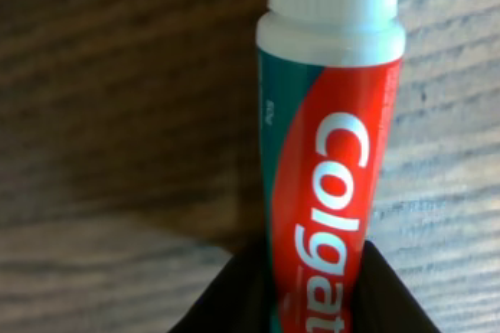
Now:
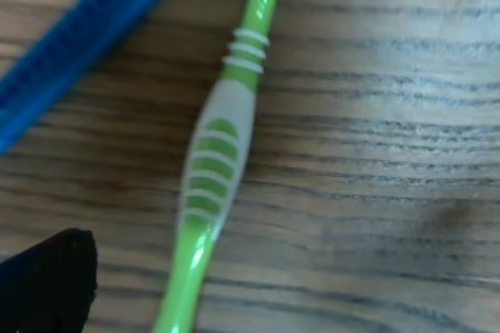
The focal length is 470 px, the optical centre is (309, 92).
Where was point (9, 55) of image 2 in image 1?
out of view
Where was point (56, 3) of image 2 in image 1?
out of view
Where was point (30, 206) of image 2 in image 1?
out of view
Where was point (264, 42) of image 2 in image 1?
out of view
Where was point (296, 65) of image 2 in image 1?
out of view
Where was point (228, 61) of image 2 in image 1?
out of view
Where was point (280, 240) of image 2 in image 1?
out of view
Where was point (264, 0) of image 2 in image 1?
out of view
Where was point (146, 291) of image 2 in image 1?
out of view
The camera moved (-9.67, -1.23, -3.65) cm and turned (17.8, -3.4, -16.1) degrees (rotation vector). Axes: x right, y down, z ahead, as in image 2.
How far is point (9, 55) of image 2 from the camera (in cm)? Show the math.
Same point in image 1: out of view, so can't triangulate
Depth: about 12.2 cm
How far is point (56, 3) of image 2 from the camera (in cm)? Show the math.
Same point in image 1: out of view, so can't triangulate
Depth: about 12.1 cm
